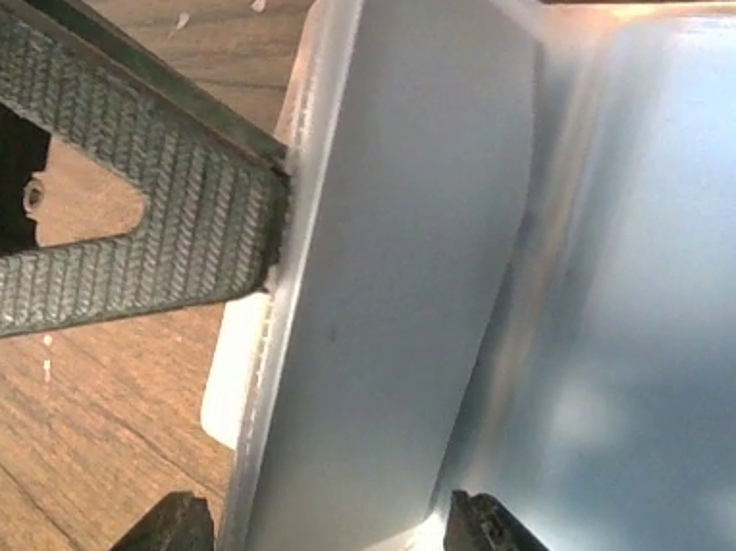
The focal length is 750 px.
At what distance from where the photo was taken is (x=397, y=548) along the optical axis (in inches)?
5.23

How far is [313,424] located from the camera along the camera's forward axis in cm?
9.9

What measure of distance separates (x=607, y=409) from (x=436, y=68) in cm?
6.0

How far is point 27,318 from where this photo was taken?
0.280 ft

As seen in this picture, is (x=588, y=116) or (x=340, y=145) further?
(x=588, y=116)

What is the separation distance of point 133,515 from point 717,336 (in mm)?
153

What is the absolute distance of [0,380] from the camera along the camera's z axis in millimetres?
255

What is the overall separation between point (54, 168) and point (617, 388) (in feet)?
0.660

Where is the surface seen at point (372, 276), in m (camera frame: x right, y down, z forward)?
(0.001, 0.000, 0.101)

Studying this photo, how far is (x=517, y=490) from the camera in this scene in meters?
0.128

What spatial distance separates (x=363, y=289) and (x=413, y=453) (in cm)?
3.8

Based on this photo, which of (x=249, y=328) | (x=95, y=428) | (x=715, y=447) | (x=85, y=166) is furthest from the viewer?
(x=85, y=166)

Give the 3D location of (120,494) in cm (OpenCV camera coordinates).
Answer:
(-6.8, 6.0, 20.3)

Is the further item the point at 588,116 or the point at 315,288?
the point at 588,116

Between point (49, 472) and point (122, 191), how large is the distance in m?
0.090

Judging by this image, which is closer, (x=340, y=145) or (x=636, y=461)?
(x=340, y=145)

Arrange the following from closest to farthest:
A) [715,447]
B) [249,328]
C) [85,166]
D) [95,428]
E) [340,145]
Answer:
1. [340,145]
2. [715,447]
3. [249,328]
4. [95,428]
5. [85,166]

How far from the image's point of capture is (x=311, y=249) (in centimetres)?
8.9

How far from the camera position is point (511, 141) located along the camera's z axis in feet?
0.399

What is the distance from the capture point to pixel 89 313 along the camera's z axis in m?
0.086

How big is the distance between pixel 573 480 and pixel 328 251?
2.36 inches

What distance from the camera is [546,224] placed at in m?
0.131

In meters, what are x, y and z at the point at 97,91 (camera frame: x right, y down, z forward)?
(-0.030, -0.021, 0.082)
